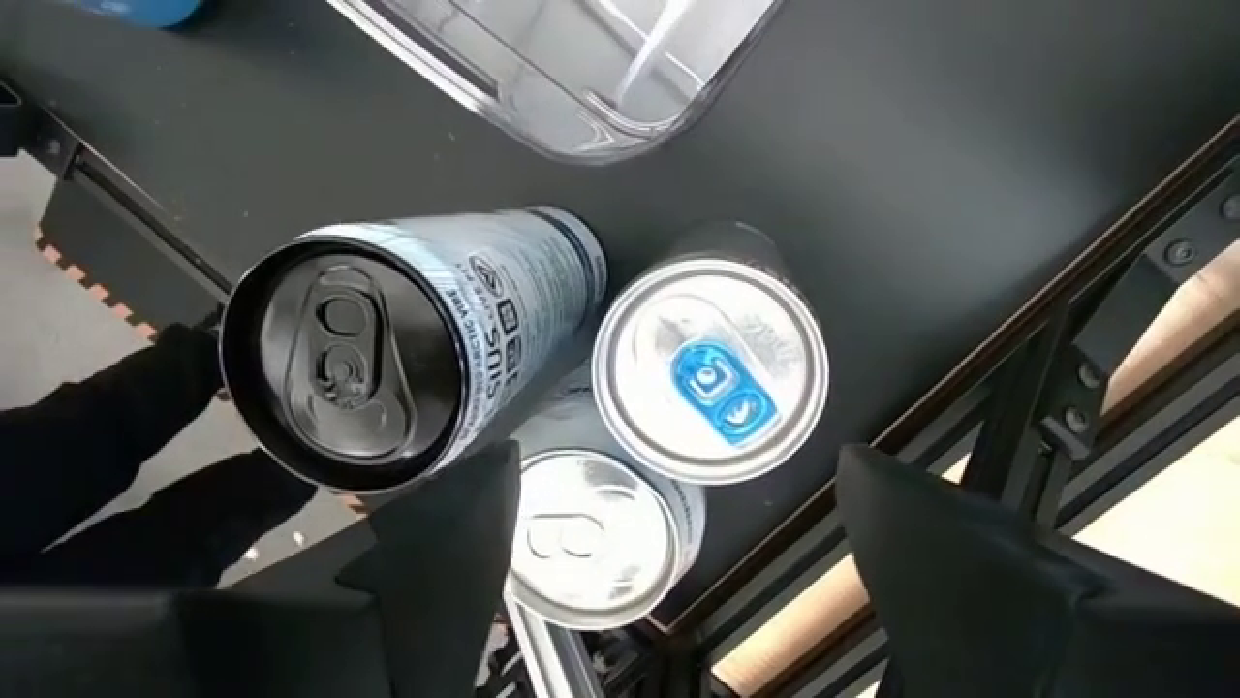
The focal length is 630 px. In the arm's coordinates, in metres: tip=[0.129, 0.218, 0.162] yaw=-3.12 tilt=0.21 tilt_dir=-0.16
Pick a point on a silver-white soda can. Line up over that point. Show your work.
Silver-white soda can: at (609, 516)
Going straight down, the gripper lands at: (702, 381)
Error right in the picture ≈ -0.024 m
Error up in the picture ≈ -0.044 m
Picture right, in the arm's axes = (cos(yaw), sin(yaw)) = (cos(-3.12), sin(-3.12)) = (-1.000, -0.022)
Picture up, in the arm's axes = (-sin(yaw), cos(yaw)) = (0.022, -1.000)
Move = error right × picture right + error up × picture up = -0.024 × (-1.000, -0.022) + (-0.044) × (0.022, -1.000) = (0.023, 0.045) m
Goal = tip + move = (0.129, 0.218) + (0.023, 0.045) = (0.152, 0.263) m
Length of the move = √(0.023² + 0.045²) = 0.051 m
Lined up before moving (within 0.02 m)? 0.051 ≥ 0.02, so no
